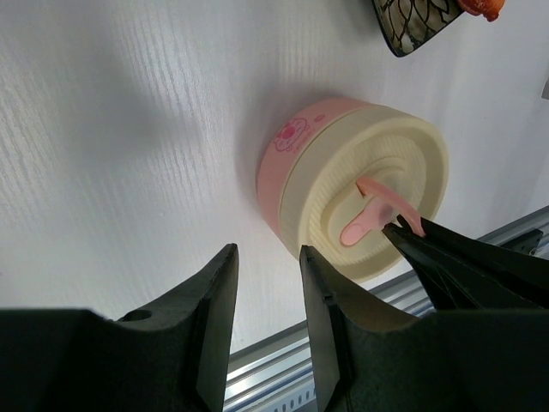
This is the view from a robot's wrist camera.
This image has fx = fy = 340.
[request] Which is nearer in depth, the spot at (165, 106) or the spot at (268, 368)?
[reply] the spot at (165, 106)
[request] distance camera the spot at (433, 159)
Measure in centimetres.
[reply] 20.8 centimetres
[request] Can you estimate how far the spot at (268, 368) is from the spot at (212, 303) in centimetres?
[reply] 29.7 centimetres
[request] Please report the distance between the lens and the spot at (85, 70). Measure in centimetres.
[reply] 15.7 centimetres
